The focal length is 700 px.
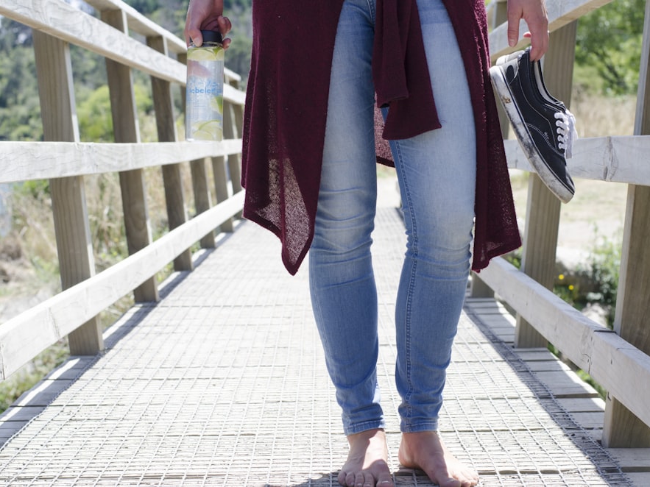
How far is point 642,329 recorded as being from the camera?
1.64 m

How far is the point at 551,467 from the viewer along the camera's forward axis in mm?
1625

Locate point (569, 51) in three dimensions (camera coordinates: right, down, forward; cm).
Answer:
(80, -63, 227)

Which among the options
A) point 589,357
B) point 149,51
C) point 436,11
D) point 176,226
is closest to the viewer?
point 436,11

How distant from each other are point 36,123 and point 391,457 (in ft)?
138

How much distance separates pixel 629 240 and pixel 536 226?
2.57 feet

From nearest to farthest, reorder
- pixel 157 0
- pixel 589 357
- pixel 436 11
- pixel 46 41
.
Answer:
pixel 436 11
pixel 589 357
pixel 46 41
pixel 157 0

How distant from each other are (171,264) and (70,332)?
3.56 m

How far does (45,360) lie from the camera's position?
4.15m

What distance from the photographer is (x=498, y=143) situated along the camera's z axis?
1.52 m

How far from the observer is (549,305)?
80.5 inches

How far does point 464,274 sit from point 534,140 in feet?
1.10

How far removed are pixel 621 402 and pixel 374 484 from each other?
59cm

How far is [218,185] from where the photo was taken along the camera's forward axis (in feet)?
17.9

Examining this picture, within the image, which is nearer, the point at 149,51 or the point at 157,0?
the point at 149,51

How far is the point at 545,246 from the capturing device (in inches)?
95.4

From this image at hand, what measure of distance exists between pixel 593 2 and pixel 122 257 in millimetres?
4992

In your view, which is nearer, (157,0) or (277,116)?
(277,116)

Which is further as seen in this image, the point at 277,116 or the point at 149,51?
the point at 149,51

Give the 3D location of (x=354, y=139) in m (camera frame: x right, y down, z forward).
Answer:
(0.06, -0.22, 1.47)

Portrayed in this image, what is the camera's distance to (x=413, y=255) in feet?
5.05

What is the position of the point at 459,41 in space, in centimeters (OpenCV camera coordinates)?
(28, -42, 144)

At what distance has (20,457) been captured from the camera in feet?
5.73
